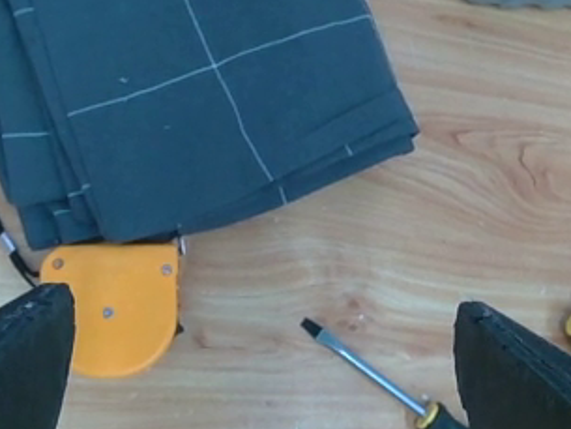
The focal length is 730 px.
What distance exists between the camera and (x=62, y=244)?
315 mm

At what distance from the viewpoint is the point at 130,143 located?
0.324 meters

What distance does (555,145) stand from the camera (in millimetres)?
414

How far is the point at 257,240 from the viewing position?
13.99 inches

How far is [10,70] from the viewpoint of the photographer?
0.321 meters

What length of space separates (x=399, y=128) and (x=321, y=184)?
48 millimetres

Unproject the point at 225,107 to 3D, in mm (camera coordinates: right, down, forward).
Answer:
(-28, -50, 340)

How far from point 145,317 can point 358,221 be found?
120mm

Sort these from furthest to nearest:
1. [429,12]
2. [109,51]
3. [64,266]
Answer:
[429,12] > [109,51] > [64,266]

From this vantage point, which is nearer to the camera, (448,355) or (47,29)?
(47,29)

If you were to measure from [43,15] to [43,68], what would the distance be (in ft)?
0.082

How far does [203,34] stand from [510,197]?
185mm

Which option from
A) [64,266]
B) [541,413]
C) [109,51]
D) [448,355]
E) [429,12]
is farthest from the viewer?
[429,12]

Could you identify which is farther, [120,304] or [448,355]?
[448,355]

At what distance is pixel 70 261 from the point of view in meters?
0.310

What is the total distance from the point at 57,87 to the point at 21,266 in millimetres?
81

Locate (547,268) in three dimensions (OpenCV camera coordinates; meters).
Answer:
(0.141, 0.029, 0.397)

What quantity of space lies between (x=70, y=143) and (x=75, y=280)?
60 millimetres

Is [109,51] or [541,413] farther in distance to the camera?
[109,51]

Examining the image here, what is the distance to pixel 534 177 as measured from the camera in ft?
1.332

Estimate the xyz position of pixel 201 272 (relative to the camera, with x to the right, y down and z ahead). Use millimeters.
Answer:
(-40, 27, 345)

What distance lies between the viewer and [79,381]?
1.052ft

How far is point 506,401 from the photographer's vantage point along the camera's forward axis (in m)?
0.114
